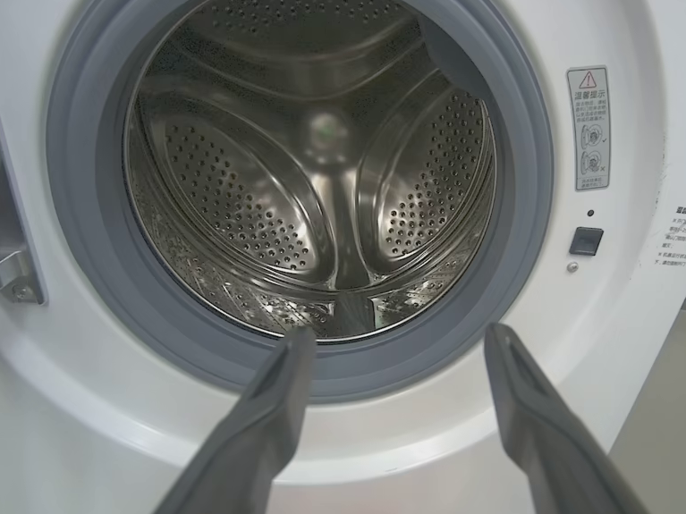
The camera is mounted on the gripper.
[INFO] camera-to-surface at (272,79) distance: 25 inches
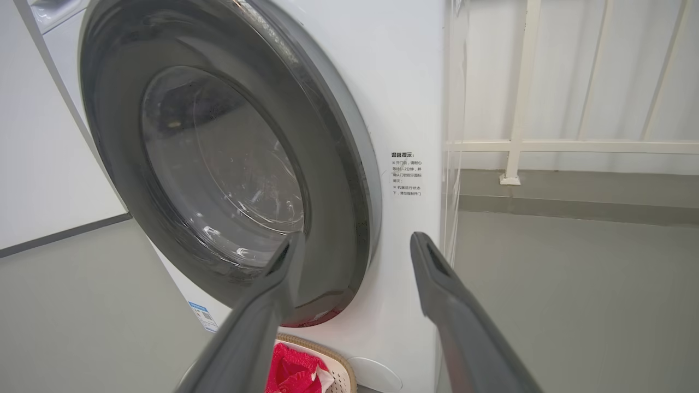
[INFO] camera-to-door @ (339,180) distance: 11 inches
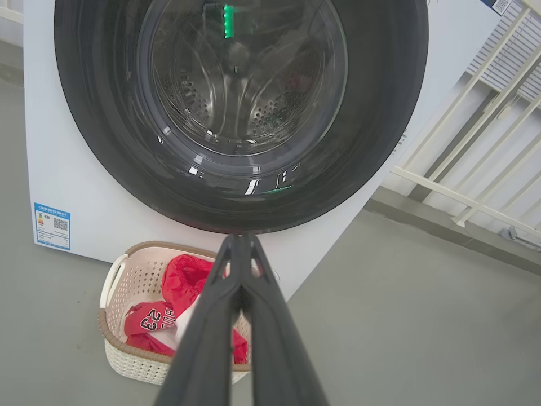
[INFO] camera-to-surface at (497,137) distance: 65 inches
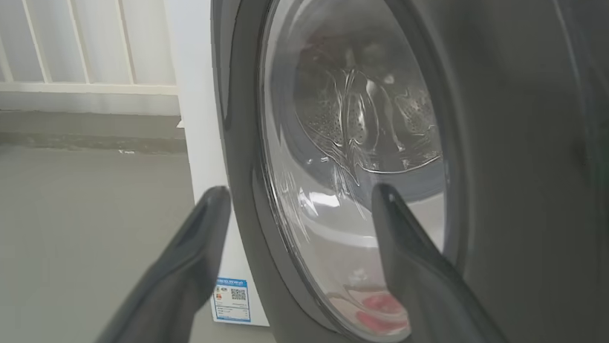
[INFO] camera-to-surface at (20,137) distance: 64 inches
